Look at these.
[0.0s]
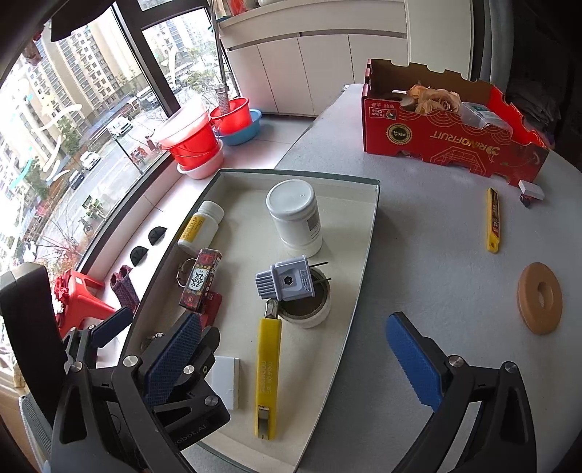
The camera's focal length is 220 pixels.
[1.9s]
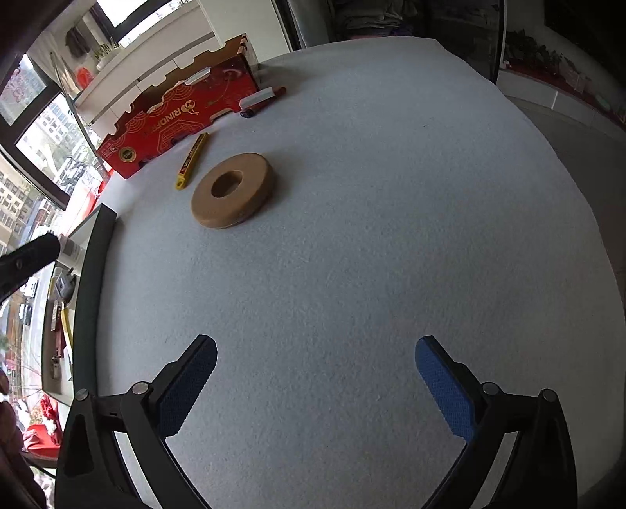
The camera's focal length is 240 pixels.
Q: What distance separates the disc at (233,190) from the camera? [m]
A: 0.209 m
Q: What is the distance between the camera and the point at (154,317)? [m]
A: 0.182 m
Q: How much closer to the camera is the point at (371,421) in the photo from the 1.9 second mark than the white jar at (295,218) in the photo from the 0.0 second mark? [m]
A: 0.047 m
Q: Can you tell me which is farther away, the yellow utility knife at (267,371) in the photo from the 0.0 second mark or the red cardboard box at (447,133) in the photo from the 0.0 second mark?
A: the red cardboard box
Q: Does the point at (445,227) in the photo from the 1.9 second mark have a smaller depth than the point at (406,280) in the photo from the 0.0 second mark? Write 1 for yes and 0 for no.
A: 1
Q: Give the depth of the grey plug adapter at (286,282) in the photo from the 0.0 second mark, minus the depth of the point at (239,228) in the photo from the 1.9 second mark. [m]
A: -0.032 m
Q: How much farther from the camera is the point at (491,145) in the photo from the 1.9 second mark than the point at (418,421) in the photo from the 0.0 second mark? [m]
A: 0.048 m
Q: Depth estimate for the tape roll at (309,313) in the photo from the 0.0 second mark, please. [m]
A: 0.166 m
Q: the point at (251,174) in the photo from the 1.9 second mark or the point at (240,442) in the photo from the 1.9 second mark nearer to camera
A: the point at (240,442) in the photo from the 1.9 second mark
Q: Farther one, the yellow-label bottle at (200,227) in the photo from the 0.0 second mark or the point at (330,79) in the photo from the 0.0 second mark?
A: the point at (330,79) in the photo from the 0.0 second mark
